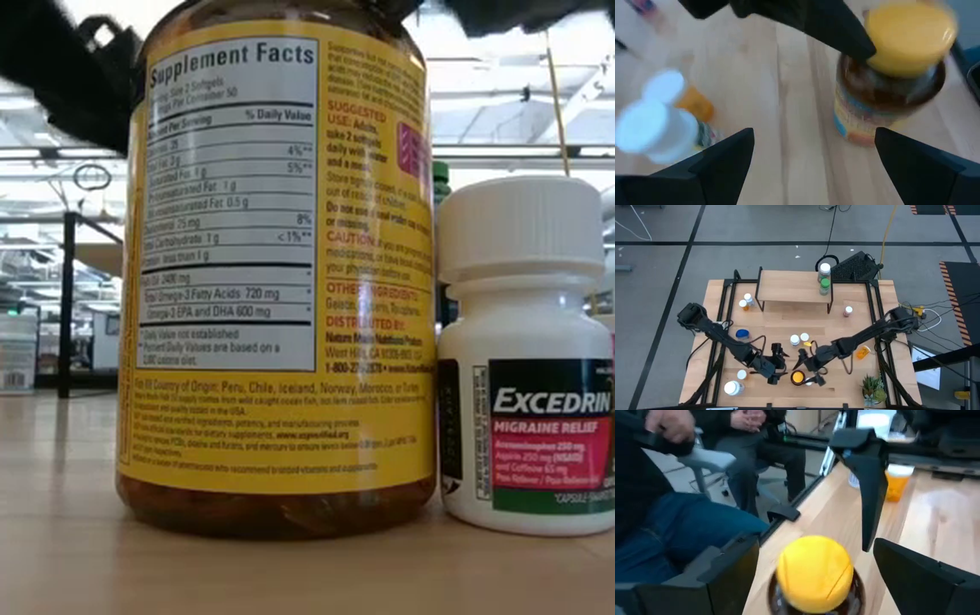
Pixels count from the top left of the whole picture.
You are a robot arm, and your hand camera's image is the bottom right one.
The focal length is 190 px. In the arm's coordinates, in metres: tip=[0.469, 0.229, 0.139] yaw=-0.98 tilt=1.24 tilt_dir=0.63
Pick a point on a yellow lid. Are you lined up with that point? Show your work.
Yellow lid: at (814, 571)
Spot straight below the gripper: (816, 553)
Error right in the picture ≈ -0.002 m
Error up in the picture ≈ -0.012 m
Picture right, in the arm's axes = (cos(yaw), sin(yaw)) = (cos(-0.98), sin(-0.98)) = (0.557, -0.830)
Picture up, in the arm's axes = (-sin(yaw), cos(yaw)) = (0.830, 0.557)
Move = error right × picture right + error up × picture up = -0.002 × (0.557, -0.830) + (-0.012) × (0.830, 0.557) = (-0.011, -0.005) m
New position = tip + move = (0.469, 0.229) + (-0.011, -0.005) = (0.458, 0.224) m
Length of the move = √((-0.011)² + (-0.005)²) = 0.012 m
Lined up (within 0.02 m)? 0.012 < 0.02, so yes
